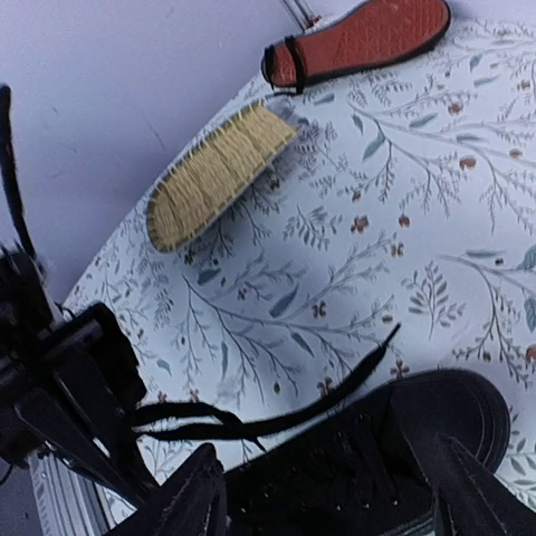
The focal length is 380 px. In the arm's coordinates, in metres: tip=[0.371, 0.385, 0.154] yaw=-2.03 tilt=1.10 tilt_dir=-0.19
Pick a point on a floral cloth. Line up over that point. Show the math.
Floral cloth: pixel (474, 194)
Spot straight below the gripper: (419, 470)
Gap right in the image ~ 0.061 m
Gap up in the image ~ 0.190 m
Image right, in the arm's axes = (cos(yaw), sin(yaw)) = (cos(-2.03), sin(-2.03)) = (-0.443, -0.896)
Image up, in the arm's axes = (-sin(yaw), cos(yaw)) = (0.896, -0.443)
Move = gap right * image right + gap up * image up = 0.061 * (-0.443, -0.896) + 0.190 * (0.896, -0.443) = (0.143, -0.139) m
New position = tip + move = (0.371, 0.385) + (0.143, -0.139) = (0.514, 0.246) m
Distance to move = sqrt(0.143**2 + (-0.139)**2) = 0.199 m
Lined up before moving (within 0.02 m)? 0.199 >= 0.02, so no
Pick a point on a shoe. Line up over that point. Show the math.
Shoe: pixel (384, 32)
Spot straight below the gripper: (419, 470)
Gap right in the image ~ 0.040 m (measured in the arm's xy plane; from this camera angle, the point appears left of the landing spot)
Gap up in the image ~ 0.429 m
Image right, in the arm's axes = (cos(yaw), sin(yaw)) = (cos(-2.03), sin(-2.03)) = (-0.443, -0.896)
Image up, in the arm's axes = (-sin(yaw), cos(yaw)) = (0.896, -0.443)
Move = gap right * image right + gap up * image up = 0.040 * (-0.443, -0.896) + 0.429 * (0.896, -0.443) = (0.367, -0.226) m
New position = tip + move = (0.371, 0.385) + (0.367, -0.226) = (0.738, 0.159) m
Distance to move = sqrt(0.367**2 + (-0.226)**2) = 0.431 m
Lined up before moving (within 0.02 m)? 0.431 >= 0.02, so no
